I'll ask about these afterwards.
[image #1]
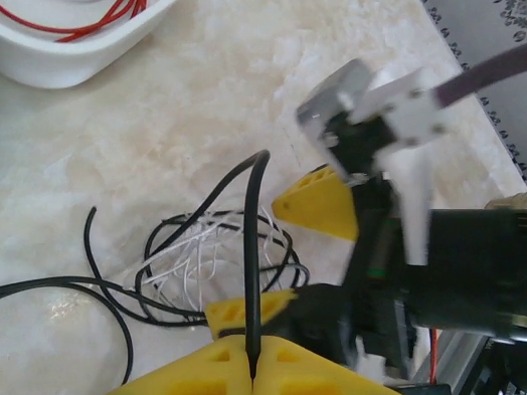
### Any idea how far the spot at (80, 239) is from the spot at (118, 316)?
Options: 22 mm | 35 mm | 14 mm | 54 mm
54 mm

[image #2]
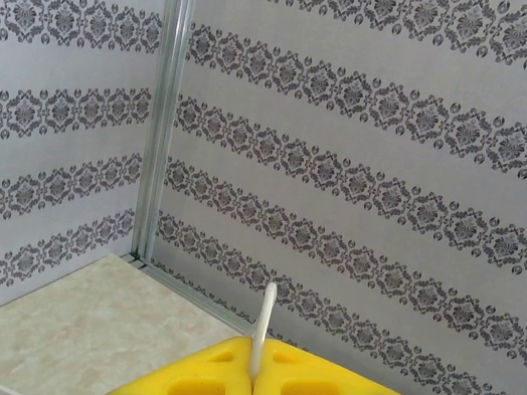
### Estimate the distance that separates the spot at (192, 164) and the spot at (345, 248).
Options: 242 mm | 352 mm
352 mm

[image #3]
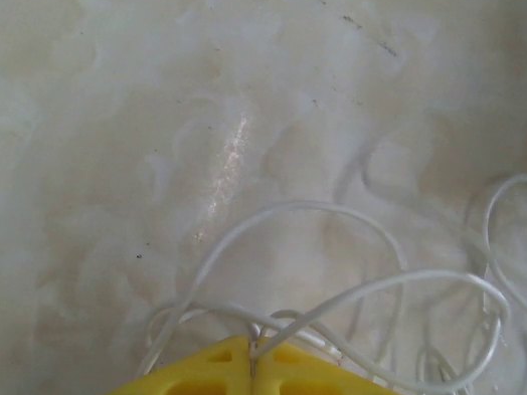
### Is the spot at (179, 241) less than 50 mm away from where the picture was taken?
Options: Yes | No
No

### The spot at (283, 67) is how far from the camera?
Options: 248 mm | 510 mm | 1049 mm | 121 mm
121 mm

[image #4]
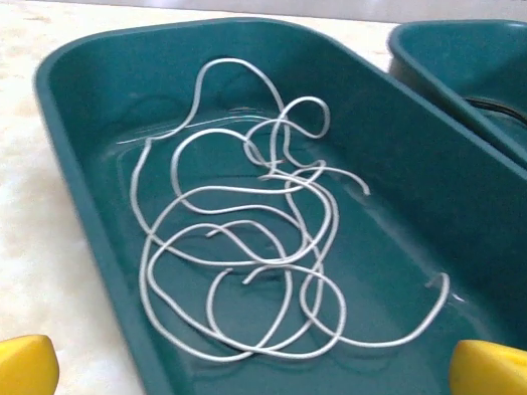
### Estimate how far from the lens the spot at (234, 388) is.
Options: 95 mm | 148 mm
148 mm

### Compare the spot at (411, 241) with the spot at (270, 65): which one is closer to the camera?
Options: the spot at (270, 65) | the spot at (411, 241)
the spot at (411, 241)

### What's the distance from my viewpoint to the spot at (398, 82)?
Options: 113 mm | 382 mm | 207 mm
207 mm

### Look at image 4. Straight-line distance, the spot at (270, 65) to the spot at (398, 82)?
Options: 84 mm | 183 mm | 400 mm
84 mm

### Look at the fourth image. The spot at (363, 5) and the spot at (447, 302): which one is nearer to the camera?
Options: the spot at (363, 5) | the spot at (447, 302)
the spot at (447, 302)

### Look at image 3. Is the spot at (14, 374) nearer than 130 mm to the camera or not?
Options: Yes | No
Yes

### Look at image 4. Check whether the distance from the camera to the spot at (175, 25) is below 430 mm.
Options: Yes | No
Yes

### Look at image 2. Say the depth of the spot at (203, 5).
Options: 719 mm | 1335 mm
719 mm

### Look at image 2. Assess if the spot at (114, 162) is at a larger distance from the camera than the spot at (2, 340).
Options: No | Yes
Yes

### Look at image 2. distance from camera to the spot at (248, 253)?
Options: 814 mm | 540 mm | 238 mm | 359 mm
814 mm

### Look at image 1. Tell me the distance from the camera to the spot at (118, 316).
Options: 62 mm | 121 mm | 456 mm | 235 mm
235 mm

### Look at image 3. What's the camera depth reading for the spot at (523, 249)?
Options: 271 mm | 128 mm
128 mm

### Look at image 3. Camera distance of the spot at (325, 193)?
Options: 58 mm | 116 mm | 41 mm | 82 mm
116 mm

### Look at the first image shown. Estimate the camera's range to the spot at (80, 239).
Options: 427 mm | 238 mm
238 mm

